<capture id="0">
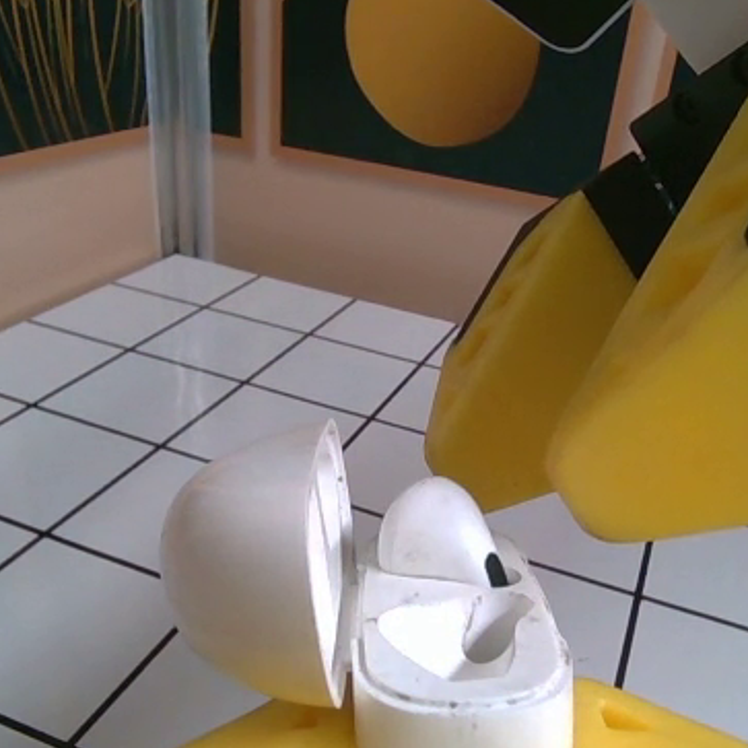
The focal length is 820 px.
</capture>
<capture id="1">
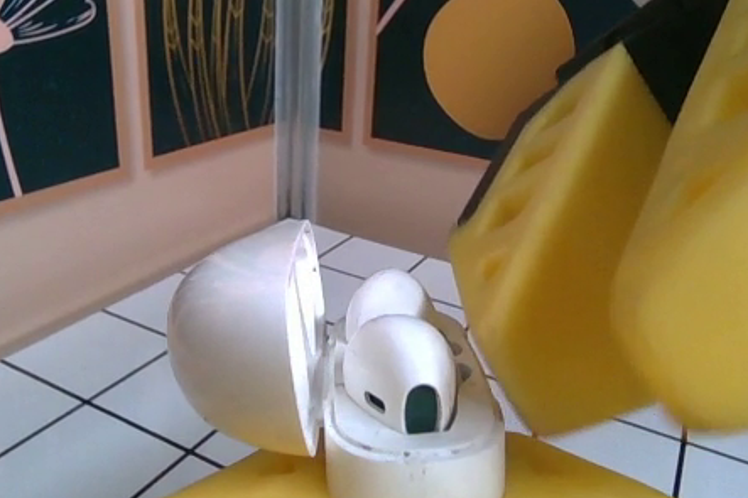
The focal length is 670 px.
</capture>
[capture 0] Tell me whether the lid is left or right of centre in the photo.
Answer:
Left
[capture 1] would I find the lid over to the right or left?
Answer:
Left
